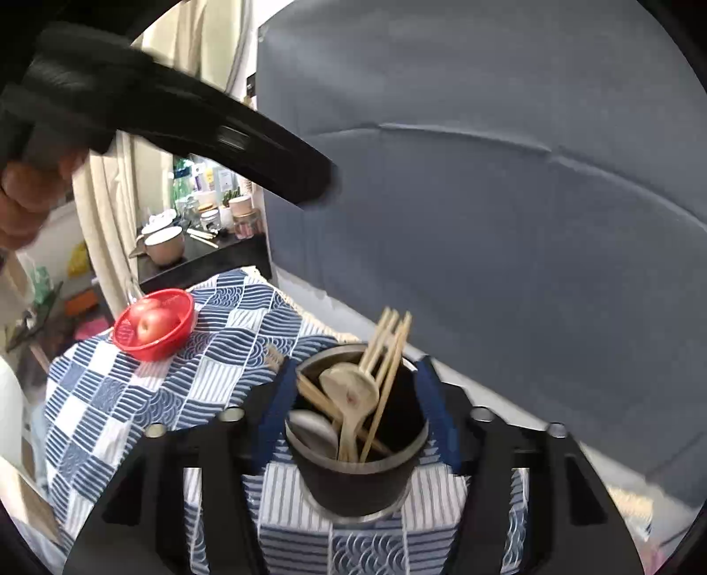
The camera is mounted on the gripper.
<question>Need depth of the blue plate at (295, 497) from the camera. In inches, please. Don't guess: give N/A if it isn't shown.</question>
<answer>N/A</answer>
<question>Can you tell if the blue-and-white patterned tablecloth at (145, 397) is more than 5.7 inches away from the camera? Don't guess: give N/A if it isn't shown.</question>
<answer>Yes.</answer>
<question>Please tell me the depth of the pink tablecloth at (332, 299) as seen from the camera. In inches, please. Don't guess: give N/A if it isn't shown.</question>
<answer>N/A</answer>
